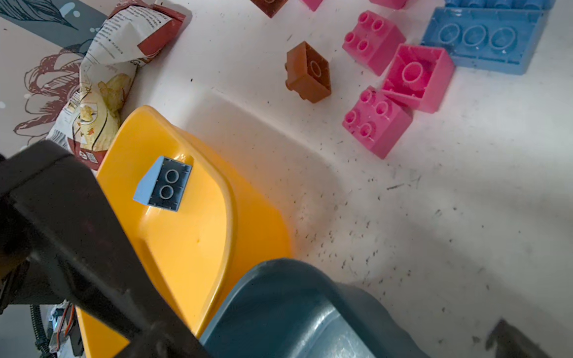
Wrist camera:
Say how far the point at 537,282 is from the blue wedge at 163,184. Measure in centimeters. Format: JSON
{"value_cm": 32.4}
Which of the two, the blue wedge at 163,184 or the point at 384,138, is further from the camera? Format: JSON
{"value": "blue wedge at 163,184"}
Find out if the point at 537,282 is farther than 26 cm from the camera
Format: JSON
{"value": false}
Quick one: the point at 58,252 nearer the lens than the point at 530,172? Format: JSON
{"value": true}
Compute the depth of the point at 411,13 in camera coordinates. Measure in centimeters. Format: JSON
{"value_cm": 22.6}
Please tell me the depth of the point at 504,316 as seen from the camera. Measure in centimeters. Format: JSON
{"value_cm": 14.9}
